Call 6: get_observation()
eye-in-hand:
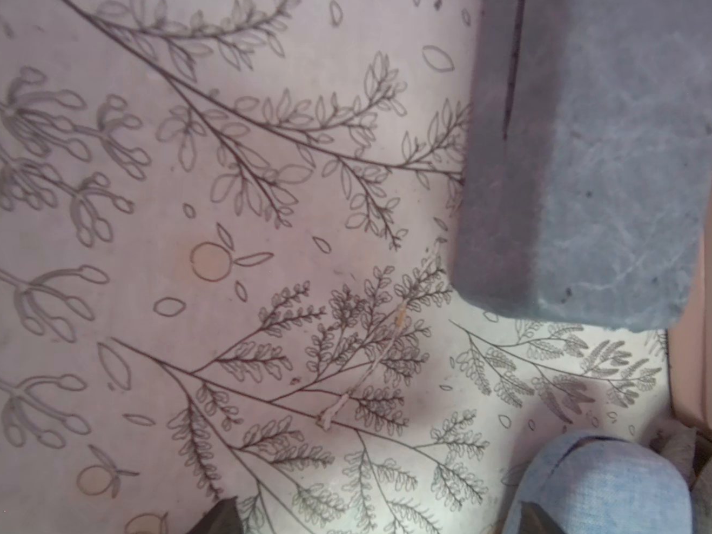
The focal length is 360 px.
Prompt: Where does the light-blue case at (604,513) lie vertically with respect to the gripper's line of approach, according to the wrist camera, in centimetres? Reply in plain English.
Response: 1.4cm down relative to the gripper axis.

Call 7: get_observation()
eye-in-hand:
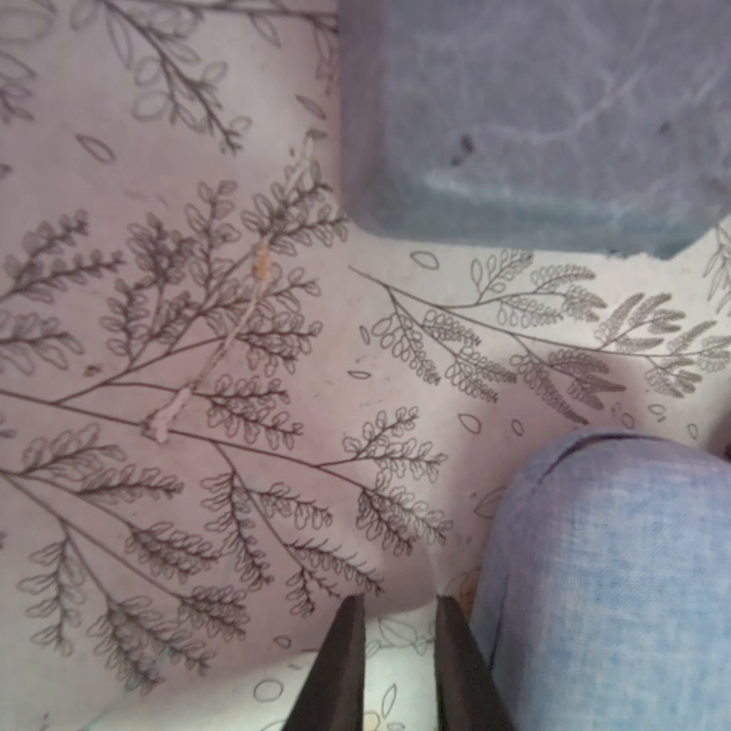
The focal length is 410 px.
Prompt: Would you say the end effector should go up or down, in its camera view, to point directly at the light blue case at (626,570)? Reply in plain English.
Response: Should be up.

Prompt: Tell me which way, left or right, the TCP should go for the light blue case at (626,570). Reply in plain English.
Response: Should be right.

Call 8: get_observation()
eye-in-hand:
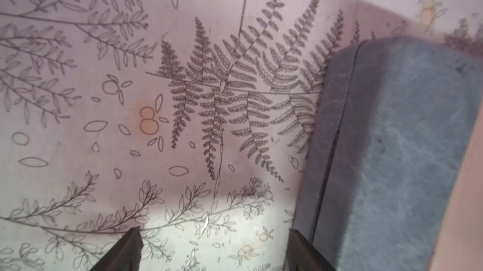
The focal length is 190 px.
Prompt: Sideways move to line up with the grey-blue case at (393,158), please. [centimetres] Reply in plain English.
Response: Approximately 8.0cm to the right.

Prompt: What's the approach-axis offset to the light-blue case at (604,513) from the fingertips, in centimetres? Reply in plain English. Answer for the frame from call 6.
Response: Around 1.0cm forward.

